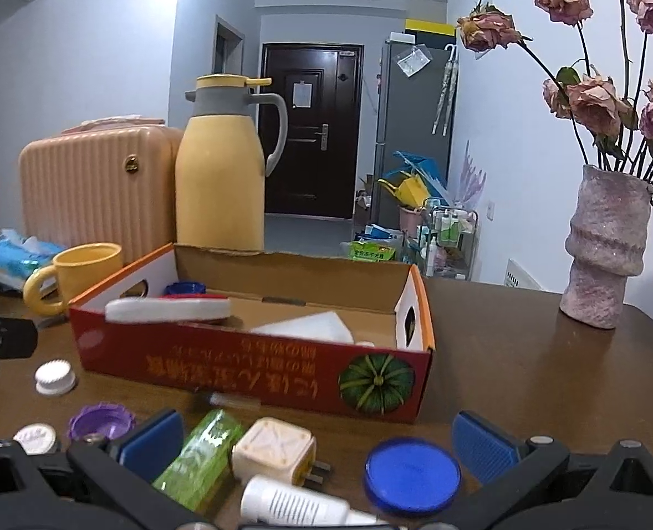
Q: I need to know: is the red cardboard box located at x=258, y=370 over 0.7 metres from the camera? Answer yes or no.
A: no
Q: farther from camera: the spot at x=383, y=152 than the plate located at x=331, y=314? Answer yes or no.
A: plate not visible
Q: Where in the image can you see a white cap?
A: x=55, y=377
